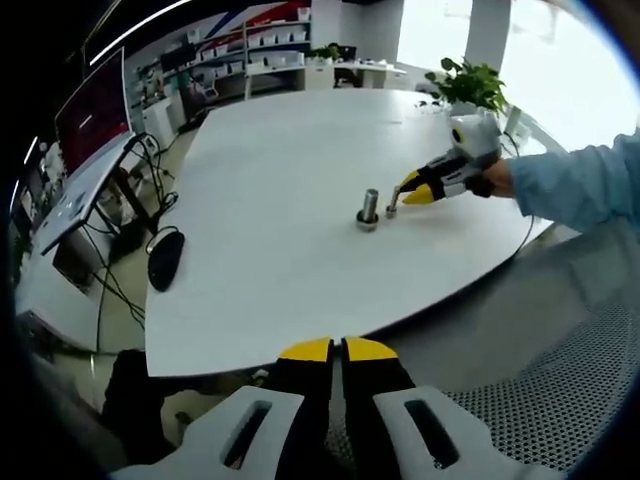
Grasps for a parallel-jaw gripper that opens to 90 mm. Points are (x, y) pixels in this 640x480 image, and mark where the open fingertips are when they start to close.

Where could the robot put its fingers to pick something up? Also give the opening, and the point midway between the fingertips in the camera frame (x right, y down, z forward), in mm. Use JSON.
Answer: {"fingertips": [[354, 203], [384, 213]], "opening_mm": 49, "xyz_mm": [55, -52, 316]}

